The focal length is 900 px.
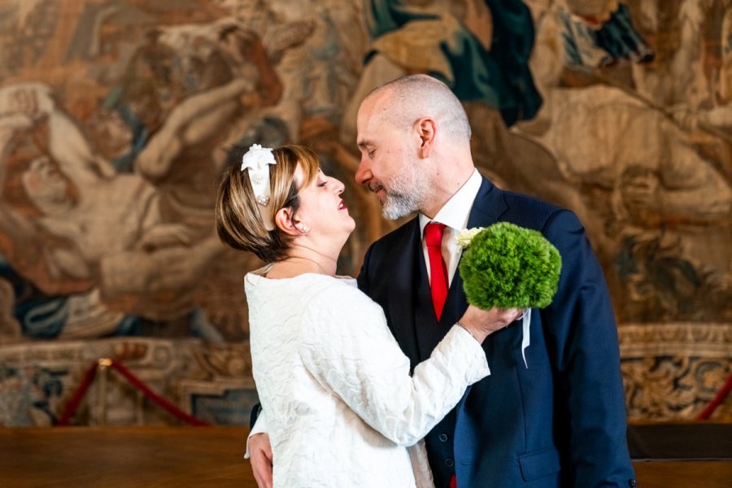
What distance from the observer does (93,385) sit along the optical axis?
9523 millimetres

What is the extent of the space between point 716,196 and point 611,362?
6.23 metres

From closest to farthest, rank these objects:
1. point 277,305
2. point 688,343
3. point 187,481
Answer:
point 277,305 < point 187,481 < point 688,343

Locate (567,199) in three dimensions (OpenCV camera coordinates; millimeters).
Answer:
(2042, -450, 9172)

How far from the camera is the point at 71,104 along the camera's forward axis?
32.3 feet

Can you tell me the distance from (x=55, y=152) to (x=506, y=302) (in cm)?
798

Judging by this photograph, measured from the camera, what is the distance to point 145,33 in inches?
388

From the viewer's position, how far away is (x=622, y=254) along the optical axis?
9008 mm

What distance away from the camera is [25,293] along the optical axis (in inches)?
380

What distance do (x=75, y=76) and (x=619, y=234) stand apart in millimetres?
6031

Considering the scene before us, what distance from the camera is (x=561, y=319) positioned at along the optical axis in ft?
10.6

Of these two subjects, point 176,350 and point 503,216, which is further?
point 176,350

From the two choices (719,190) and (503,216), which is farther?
(719,190)

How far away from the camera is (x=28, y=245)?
31.9ft

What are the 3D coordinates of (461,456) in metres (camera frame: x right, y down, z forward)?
(0.35, 0.77, 3.29)

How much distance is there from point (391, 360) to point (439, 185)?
912mm

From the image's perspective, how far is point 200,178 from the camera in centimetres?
972

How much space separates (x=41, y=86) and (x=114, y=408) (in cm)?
358

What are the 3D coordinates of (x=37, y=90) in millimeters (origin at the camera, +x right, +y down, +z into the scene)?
(-3584, -1670, 9852)

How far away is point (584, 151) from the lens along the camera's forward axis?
362 inches

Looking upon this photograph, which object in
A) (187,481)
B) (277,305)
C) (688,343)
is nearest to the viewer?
(277,305)

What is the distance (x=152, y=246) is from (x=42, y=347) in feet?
5.09

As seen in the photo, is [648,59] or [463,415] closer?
[463,415]
